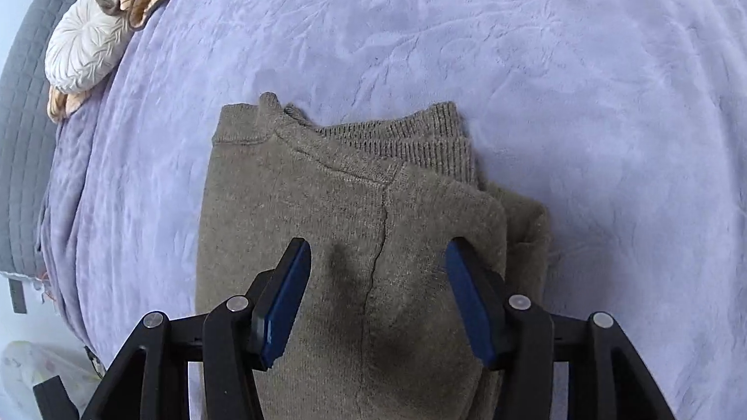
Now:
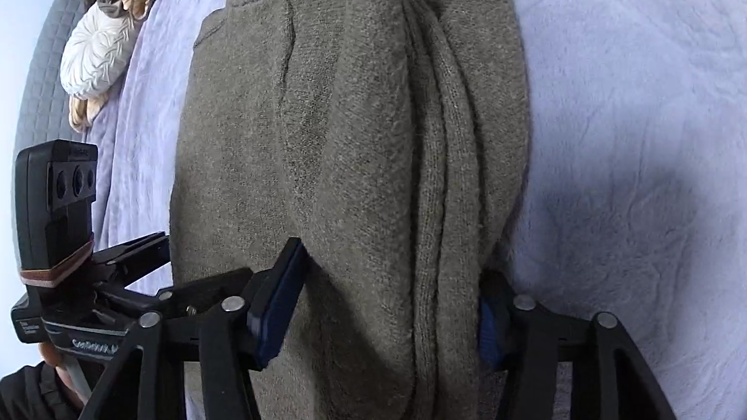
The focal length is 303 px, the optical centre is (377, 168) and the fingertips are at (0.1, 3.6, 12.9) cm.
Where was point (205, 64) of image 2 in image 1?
[237, 182]
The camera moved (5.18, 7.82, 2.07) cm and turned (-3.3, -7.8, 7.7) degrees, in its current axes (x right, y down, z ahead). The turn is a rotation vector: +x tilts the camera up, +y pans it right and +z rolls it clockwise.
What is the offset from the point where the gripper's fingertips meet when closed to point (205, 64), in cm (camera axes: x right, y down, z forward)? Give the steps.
In image 1: (237, 182)
Lens distortion: too large to triangulate
Depth ~ 18.0 cm
Right of the camera ~ -12.2 cm
Down from the camera ~ -7.4 cm
From the fingertips = (right, down, depth) - fingertips = (-12.2, -7.4, 18.0) - (0.1, 3.6, 12.9) = (-12.3, -11.0, 5.1) cm
Would the fingertips close on that exact spot? no
